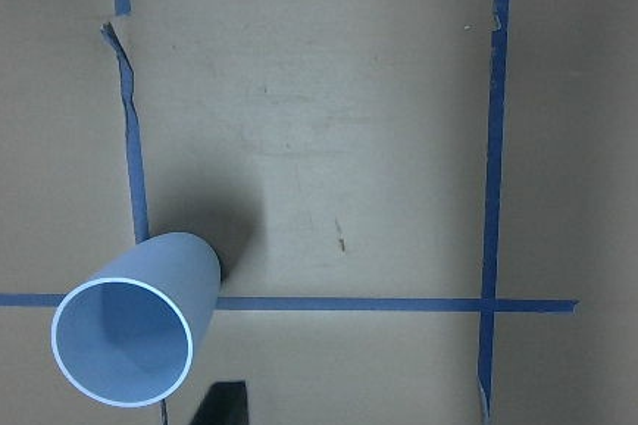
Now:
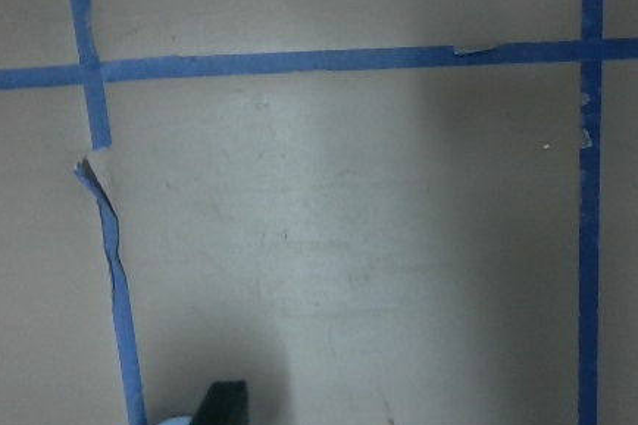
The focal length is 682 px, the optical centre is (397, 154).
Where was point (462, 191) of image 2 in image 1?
[401, 61]
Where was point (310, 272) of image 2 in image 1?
[283, 120]
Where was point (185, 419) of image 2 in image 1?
[180, 234]
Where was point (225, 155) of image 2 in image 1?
[220, 24]
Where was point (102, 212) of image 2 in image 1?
[120, 66]
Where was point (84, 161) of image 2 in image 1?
[108, 24]
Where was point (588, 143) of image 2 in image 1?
[498, 26]
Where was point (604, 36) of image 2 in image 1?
out of view
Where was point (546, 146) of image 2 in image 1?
[466, 27]
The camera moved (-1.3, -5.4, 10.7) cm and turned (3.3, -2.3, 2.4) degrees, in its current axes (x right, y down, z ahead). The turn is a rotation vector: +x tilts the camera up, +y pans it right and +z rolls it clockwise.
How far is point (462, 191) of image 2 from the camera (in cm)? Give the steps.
Match in image 1: (401, 61)
Lens distortion: small
Corrected for the turn = (401, 61) rotated by (-3.3, 2.3, -2.4) degrees = (425, 100)
Disparity in y = 100 - 191 = -91 px
Pixels from centre = 100 - 154 = -54 px
Depth = (focal length * move down - pixels from centre * move ahead) / disparity = (682 * (-5.4) - (-54) * 10.7) / (-91) = (-3682.8 - (-577.8)) / (-91) = -3105 / (-91) = 34.1 cm
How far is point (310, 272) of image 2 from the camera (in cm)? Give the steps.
Match in image 1: (283, 120)
Lens distortion: small
Corrected for the turn = (283, 120) rotated by (-3.3, 2.3, -2.4) degrees = (311, 164)
Disparity in y = 164 - 272 = -108 px
Pixels from centre = 164 - 154 = 10 px
Depth = (focal length * move down - pixels from centre * move ahead) / disparity = (682 * (-5.4) - 10 * 10.7) / (-108) = (-3682.8 - 107) / (-108) = -3789.8 / (-108) = 35.1 cm
